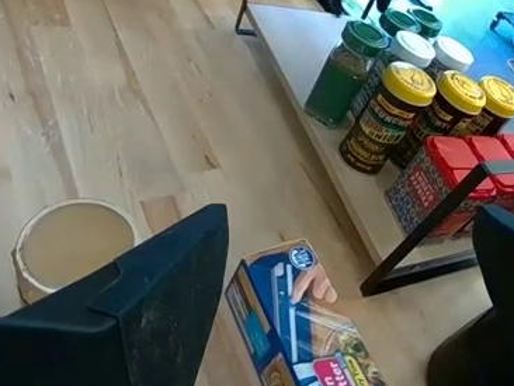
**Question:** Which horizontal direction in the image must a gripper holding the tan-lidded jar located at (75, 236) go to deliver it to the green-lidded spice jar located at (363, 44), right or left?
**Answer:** right

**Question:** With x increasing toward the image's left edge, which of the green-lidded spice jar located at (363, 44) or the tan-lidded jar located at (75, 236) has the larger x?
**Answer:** the tan-lidded jar

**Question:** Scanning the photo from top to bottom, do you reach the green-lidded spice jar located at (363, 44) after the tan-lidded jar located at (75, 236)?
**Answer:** no

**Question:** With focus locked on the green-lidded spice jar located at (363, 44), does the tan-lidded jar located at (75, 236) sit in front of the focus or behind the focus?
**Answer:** in front of the focus

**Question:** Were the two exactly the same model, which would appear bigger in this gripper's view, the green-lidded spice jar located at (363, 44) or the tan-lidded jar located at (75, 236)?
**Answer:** the tan-lidded jar

